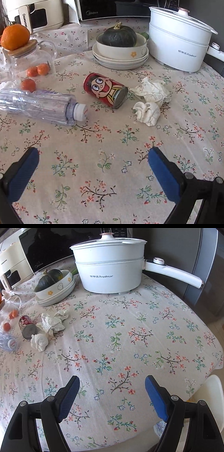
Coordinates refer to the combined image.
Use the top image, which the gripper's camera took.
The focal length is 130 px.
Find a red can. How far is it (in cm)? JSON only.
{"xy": [105, 90], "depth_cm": 24.7}
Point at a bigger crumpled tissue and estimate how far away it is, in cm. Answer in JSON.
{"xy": [151, 89], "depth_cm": 24.6}
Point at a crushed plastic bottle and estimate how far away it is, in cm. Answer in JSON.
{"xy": [39, 105], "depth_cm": 24.6}
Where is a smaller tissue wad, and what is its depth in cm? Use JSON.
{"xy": [147, 111], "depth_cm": 22.7}
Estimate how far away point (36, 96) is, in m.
0.248
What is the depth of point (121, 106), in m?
0.275
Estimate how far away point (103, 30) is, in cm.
42.0
